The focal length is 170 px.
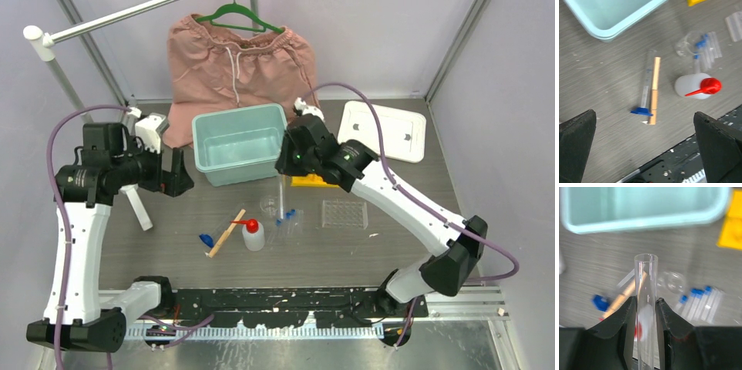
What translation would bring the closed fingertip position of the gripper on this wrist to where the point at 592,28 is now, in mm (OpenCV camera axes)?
(-88, -120, 114)

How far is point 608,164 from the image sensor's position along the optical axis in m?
0.417

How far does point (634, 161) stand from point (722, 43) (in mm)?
415

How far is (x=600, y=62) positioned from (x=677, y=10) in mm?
252

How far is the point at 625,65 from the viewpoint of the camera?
0.421 m

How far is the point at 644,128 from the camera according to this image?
0.437m

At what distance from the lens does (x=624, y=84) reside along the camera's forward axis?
42.1 centimetres

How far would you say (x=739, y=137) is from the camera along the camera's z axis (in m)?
0.083

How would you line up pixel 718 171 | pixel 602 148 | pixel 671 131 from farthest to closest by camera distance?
pixel 671 131
pixel 602 148
pixel 718 171

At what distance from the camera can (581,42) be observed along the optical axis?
39.4 cm

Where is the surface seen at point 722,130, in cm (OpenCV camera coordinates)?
(4.2, 2.2, 9.5)

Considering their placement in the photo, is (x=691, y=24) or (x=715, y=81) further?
(x=691, y=24)

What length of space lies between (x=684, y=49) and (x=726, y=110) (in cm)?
21.9

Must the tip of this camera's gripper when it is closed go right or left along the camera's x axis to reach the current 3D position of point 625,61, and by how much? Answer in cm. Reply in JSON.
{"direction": "left", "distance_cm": 5.8}

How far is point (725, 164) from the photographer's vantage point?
0.088m

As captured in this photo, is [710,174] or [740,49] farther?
[740,49]

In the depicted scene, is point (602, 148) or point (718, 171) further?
point (602, 148)

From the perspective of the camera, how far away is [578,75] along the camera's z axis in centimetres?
39.5

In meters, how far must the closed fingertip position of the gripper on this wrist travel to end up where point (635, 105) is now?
0.283

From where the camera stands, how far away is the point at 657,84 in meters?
0.442

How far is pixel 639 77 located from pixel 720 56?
247 millimetres

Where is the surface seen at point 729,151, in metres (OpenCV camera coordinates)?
(0.041, 0.031, 0.085)

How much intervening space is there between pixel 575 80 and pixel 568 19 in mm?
145

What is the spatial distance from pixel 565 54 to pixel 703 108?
39.0 cm

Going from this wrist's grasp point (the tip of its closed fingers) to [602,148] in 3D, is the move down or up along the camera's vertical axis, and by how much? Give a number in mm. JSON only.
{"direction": "down", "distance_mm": 126}

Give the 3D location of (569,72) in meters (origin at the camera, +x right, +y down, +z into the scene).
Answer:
(-0.196, -0.045, 0.390)

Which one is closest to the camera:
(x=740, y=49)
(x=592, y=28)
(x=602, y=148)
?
(x=592, y=28)
